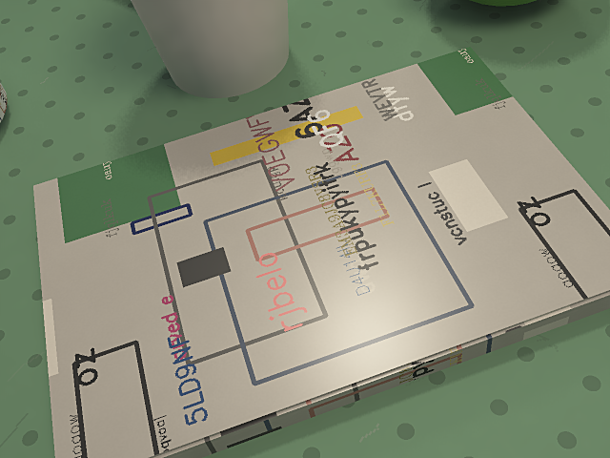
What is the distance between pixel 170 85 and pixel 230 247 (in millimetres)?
113

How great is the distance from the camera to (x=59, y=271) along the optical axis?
0.24 m

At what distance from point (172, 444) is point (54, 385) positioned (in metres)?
0.04

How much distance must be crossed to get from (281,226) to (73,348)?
7.9cm

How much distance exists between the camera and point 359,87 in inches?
11.20

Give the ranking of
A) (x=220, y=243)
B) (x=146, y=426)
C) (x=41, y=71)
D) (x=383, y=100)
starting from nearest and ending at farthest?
(x=146, y=426) → (x=220, y=243) → (x=383, y=100) → (x=41, y=71)

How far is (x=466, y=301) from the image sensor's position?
0.21m

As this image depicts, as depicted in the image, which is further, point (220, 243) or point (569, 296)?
point (220, 243)

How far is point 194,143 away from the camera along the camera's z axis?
27.6cm

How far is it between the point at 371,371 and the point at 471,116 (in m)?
0.11

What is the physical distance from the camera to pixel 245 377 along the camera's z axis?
0.677 ft

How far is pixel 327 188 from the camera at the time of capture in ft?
0.82

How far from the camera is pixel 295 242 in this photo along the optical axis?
237 mm

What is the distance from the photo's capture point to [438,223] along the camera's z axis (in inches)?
9.19

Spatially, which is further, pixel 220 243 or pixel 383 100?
pixel 383 100

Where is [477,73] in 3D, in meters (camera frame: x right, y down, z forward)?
(0.069, -0.062, 0.280)

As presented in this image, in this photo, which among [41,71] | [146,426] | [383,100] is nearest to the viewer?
[146,426]

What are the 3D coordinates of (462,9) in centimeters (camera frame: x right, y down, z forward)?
(7.3, -10.2, 32.5)

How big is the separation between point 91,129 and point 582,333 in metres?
0.21

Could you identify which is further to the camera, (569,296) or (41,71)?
(41,71)

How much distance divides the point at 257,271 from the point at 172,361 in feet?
0.13

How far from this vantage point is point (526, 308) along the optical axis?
0.21 metres

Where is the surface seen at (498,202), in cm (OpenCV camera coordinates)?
(6.5, -0.9, 23.6)
